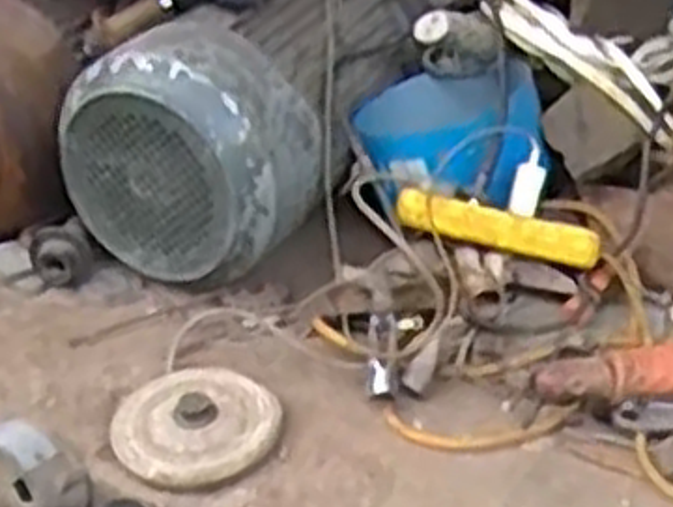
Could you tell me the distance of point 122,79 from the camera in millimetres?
1282

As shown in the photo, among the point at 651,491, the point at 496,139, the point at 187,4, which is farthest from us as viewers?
the point at 187,4

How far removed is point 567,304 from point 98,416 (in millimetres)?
461

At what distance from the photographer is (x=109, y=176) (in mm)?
1357

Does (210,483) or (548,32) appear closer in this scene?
(210,483)

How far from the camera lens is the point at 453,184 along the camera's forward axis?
1.279 meters

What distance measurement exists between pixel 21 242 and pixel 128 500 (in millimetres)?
439

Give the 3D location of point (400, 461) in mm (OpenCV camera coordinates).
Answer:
(56, 181, 1136)

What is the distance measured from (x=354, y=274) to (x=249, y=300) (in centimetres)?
12.0

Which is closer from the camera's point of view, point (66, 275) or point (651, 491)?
point (651, 491)

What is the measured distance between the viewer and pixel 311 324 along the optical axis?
1.284 m

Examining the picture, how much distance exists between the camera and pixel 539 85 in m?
1.412

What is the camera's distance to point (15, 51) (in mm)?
1453

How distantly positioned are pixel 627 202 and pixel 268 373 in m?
0.416

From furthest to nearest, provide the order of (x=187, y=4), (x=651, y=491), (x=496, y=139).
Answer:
(x=187, y=4)
(x=496, y=139)
(x=651, y=491)

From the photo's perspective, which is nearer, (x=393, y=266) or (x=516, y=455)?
(x=516, y=455)

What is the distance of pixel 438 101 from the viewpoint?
148.4cm

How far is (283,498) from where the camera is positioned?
1.117 m

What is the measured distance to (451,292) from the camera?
1.197 m

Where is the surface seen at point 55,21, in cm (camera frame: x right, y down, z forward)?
(-30.8, -25.4, 144.4)

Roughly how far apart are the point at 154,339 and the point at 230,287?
0.349ft

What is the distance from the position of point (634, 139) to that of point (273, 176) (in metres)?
0.371

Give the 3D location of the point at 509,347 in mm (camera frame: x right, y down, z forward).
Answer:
(162, 88, 1223)
